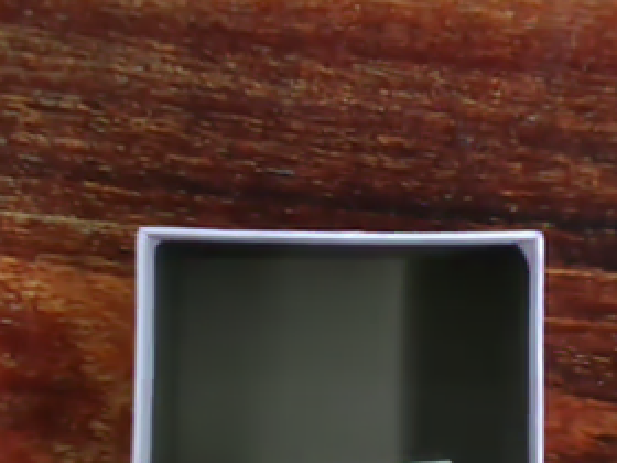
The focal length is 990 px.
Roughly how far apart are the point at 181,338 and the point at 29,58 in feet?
0.481

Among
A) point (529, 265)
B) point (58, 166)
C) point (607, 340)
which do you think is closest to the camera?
point (529, 265)

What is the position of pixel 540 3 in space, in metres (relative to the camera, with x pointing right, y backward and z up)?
(0.105, -0.453, 0.103)

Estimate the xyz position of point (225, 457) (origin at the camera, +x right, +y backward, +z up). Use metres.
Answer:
(-0.035, -0.418, -0.095)

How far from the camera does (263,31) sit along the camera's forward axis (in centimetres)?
45.9

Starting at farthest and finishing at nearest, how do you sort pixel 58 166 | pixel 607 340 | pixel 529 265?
pixel 58 166 > pixel 607 340 > pixel 529 265

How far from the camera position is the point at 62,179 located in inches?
17.84

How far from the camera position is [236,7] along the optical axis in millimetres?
462

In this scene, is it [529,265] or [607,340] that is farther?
[607,340]

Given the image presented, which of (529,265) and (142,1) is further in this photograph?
(142,1)

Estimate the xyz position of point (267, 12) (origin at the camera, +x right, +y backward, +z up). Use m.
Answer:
(-0.018, -0.460, 0.099)

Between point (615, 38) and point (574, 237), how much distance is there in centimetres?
9.2

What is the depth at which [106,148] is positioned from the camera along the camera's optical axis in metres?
0.454

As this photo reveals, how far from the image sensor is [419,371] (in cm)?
41.9

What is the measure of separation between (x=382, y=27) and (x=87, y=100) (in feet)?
0.448

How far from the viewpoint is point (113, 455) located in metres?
0.431

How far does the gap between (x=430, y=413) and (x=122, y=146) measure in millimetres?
181

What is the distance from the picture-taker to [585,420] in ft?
1.379

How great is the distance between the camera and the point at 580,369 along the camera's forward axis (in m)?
0.424

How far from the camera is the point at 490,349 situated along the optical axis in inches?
16.44

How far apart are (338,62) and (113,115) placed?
0.340 ft

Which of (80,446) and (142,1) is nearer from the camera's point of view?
(80,446)
